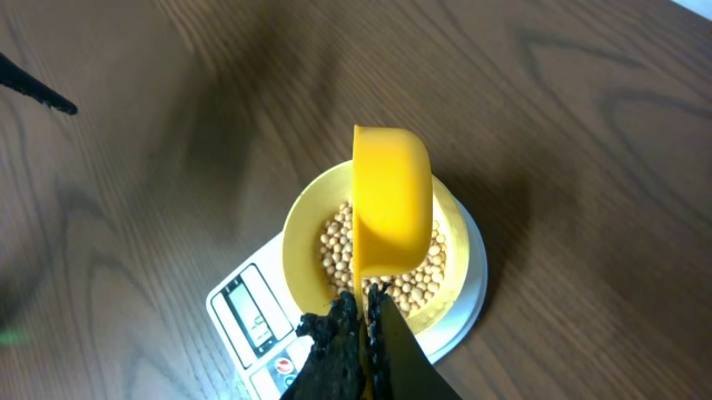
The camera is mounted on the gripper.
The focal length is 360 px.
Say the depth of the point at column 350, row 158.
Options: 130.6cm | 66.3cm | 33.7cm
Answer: 33.7cm
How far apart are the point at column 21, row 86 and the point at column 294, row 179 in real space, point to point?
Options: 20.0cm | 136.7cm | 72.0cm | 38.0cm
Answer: 20.0cm
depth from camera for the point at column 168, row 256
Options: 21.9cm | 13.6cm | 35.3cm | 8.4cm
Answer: 35.3cm
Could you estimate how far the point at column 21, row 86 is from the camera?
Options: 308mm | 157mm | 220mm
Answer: 220mm
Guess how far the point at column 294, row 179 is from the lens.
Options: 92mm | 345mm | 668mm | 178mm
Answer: 345mm
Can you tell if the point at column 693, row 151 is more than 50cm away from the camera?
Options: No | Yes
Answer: No
